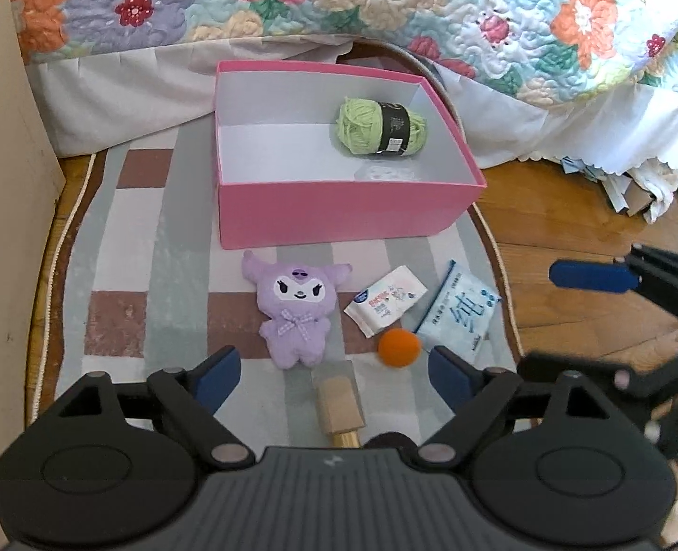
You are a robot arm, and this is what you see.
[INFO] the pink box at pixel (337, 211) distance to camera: 33.5 centimeters
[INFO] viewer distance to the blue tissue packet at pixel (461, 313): 38.3 centimeters
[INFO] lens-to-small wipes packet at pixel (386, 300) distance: 35.8 centimeters
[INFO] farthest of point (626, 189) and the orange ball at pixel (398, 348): Point (626, 189)
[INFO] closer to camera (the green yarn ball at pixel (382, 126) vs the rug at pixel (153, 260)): The rug
